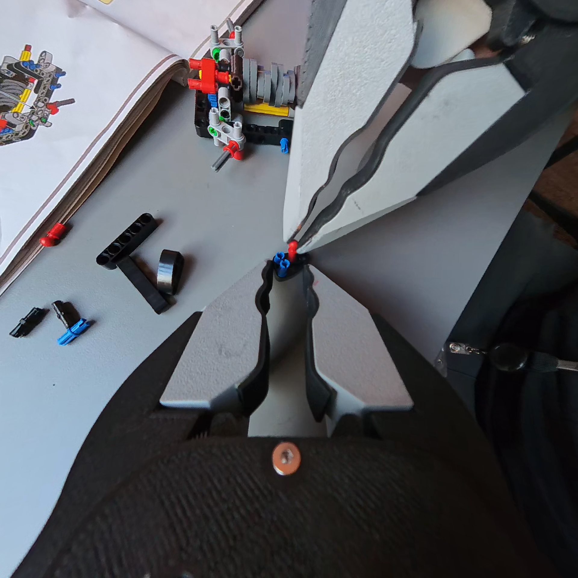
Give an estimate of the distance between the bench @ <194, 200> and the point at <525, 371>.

12.5 inches.

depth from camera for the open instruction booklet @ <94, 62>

6.1 inches.

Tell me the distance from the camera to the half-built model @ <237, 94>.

6.2 inches.

